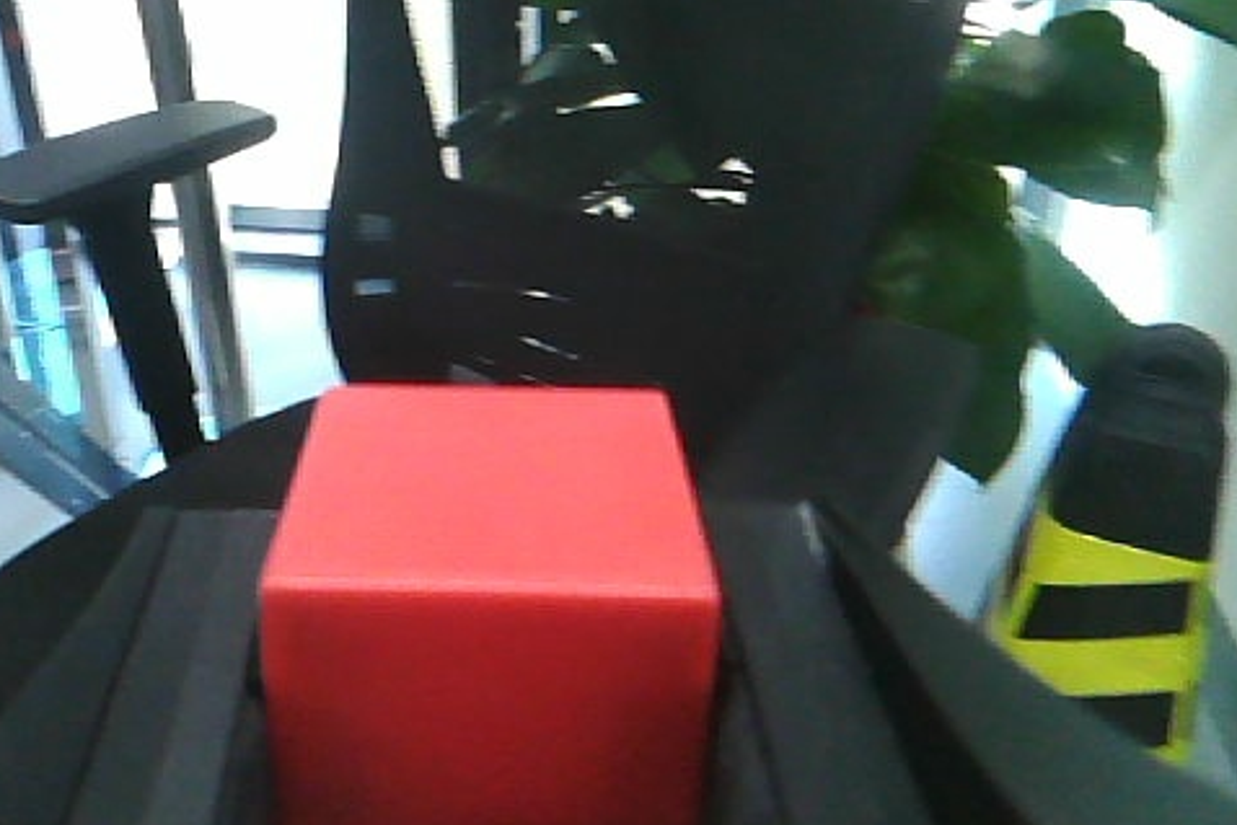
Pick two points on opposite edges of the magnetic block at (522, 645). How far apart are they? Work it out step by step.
Physical span ~ 3.0 cm
Endpoints: (260, 645), (720, 645)
Span in the image = 720 - 260 = 460 px
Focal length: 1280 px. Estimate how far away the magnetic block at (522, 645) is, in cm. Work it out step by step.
Depth = focal length * physical span / span in the image = 1280 * 3.0 / 460 = 8.3 cm
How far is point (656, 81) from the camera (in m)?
0.860
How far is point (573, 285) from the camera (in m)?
0.921
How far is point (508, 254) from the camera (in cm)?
94.8
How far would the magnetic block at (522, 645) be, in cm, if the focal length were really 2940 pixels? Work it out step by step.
Depth = focal length * physical span / span in the image = 2940 * 3.0 / 460 = 19.2 cm
